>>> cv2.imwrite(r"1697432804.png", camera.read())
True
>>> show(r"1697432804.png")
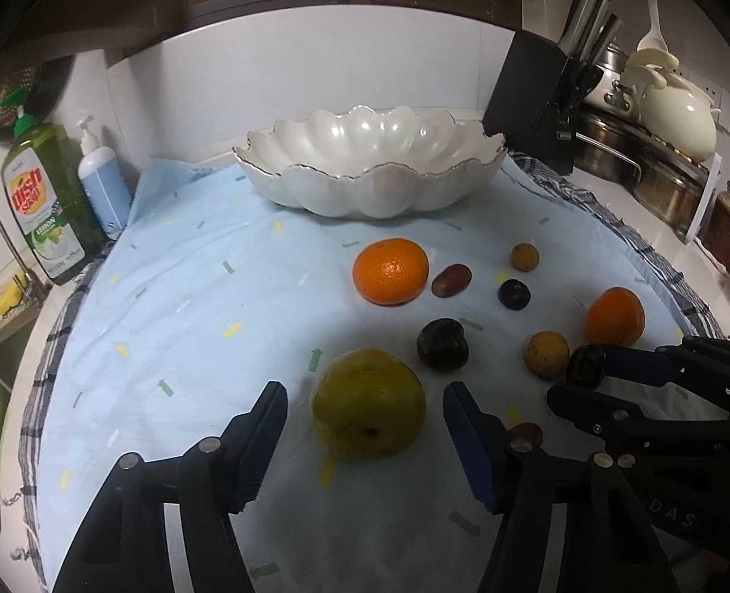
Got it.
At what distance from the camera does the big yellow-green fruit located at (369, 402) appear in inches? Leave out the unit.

4.0

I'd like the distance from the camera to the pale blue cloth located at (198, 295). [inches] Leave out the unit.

8.1

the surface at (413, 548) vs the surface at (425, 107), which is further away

surface at (425, 107)

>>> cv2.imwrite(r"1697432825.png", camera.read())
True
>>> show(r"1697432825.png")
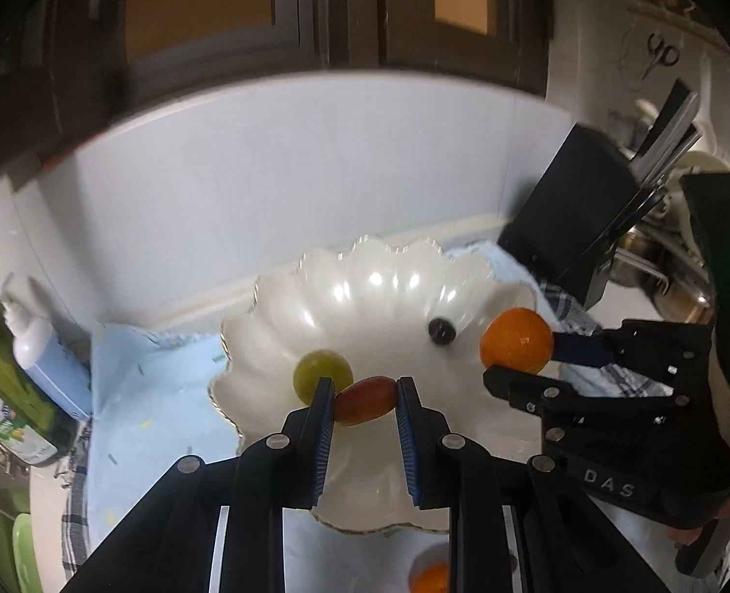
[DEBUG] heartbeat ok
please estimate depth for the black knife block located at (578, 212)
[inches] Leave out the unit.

10.9

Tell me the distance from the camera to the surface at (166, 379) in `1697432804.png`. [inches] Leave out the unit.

6.0

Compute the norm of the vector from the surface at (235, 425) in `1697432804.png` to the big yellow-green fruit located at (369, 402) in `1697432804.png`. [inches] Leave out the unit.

1.9

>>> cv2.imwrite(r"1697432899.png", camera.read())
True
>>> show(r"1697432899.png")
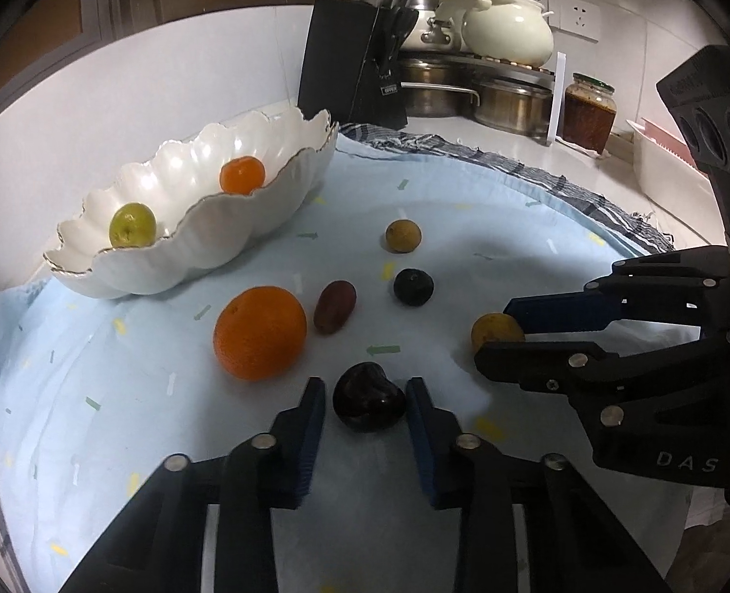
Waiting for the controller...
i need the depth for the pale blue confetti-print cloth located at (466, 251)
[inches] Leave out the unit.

7.4

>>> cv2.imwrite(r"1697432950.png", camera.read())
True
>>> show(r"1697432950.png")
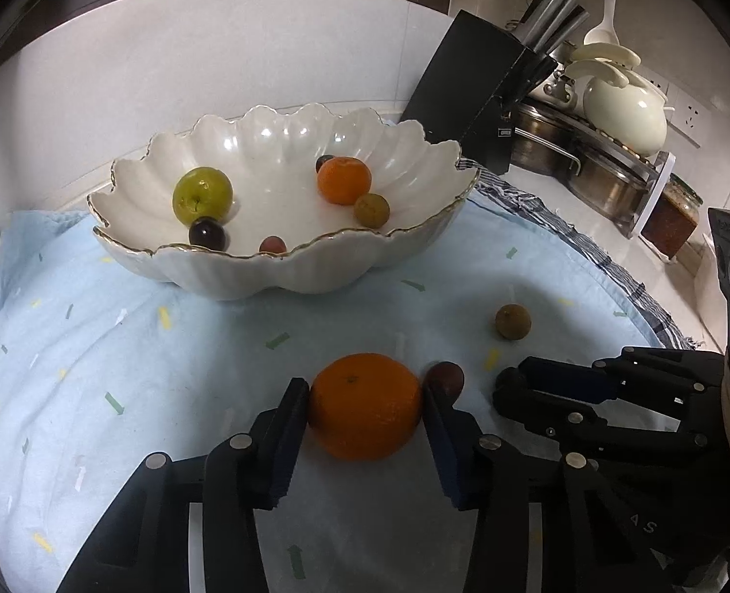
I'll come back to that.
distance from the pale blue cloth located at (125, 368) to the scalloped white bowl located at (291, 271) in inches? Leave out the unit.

4.5

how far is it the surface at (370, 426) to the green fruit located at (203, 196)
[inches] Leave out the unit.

7.2

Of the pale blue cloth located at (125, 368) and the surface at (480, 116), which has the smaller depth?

pale blue cloth located at (125, 368)

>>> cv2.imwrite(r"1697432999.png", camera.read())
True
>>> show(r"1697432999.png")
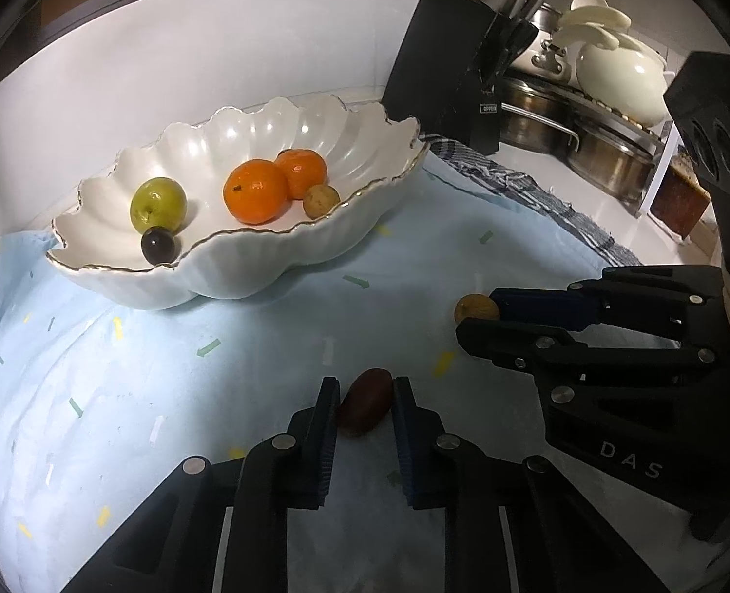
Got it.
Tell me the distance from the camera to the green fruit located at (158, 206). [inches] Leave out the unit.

6.8

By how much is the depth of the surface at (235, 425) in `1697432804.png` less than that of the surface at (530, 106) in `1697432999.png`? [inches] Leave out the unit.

10.3

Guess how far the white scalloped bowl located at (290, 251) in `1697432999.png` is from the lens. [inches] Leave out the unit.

4.7

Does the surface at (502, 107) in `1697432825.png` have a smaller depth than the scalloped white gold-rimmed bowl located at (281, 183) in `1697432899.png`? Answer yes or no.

no

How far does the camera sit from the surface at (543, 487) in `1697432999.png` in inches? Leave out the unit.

2.1

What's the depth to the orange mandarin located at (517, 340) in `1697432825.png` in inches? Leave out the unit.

5.6

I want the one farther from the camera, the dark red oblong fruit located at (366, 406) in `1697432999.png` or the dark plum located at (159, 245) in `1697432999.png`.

dark plum

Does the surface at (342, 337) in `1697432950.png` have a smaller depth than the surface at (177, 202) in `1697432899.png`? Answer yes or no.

yes

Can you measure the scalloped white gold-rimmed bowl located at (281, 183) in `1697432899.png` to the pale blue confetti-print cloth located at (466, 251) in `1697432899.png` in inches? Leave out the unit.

4.9

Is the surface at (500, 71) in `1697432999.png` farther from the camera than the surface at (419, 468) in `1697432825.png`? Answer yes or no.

yes

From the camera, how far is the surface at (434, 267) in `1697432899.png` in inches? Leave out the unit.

7.1

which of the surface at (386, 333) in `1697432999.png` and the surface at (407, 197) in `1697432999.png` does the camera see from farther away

surface at (407, 197) in `1697432999.png`

